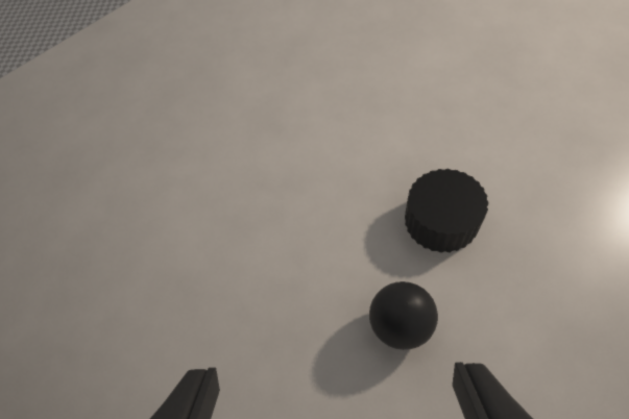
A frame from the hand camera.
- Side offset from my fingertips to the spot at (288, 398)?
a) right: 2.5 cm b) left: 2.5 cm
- b)
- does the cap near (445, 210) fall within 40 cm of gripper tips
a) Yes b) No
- a)
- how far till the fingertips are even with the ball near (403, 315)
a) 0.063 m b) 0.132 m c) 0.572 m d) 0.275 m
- b)
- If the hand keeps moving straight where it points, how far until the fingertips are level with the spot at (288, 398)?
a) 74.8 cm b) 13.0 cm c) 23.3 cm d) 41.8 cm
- b)
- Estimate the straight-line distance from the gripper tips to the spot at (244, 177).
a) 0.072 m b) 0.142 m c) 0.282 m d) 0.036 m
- c)
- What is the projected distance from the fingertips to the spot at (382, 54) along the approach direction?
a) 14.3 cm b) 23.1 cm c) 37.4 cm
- c)
